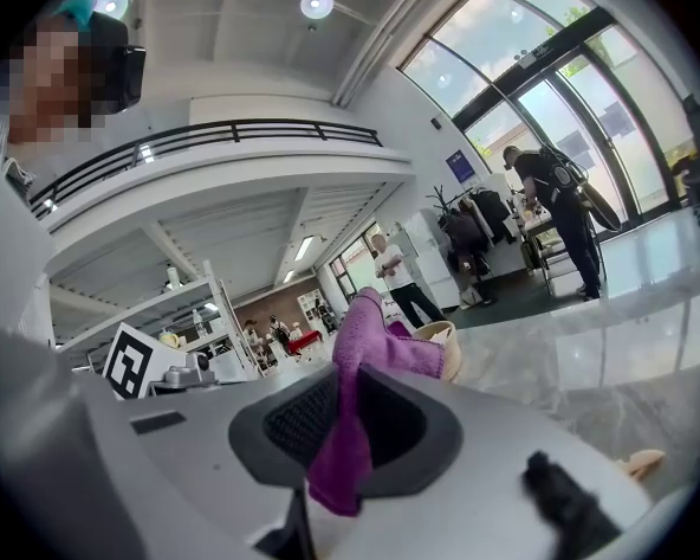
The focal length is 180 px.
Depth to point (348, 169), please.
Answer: 2.00 m
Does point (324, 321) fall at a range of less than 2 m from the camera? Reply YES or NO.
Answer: NO
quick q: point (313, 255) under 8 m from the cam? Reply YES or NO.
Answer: YES
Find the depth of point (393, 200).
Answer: 3.33 m
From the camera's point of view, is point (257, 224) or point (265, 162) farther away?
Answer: Point (257, 224)
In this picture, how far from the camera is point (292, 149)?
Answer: 1.57 m
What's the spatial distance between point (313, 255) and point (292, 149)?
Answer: 3.30 m
